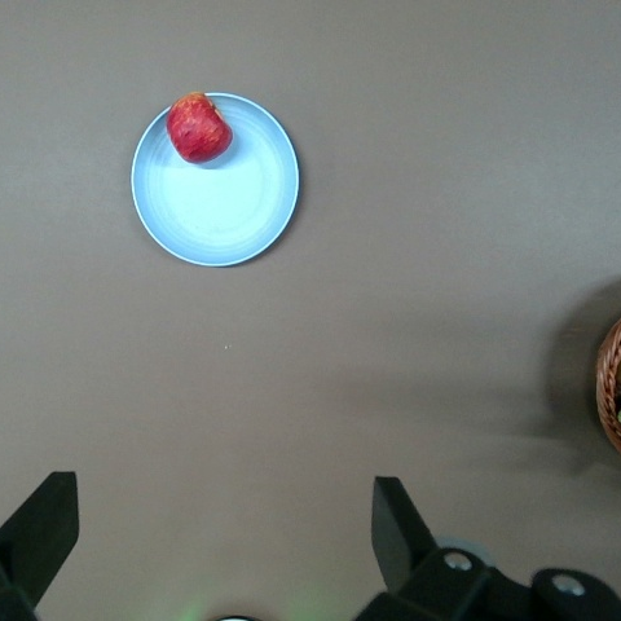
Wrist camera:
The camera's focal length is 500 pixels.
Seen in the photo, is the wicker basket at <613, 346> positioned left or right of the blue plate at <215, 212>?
right
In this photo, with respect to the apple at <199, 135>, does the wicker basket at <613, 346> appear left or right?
right
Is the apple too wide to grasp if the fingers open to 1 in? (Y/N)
Y
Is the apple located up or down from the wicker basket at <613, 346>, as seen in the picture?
up
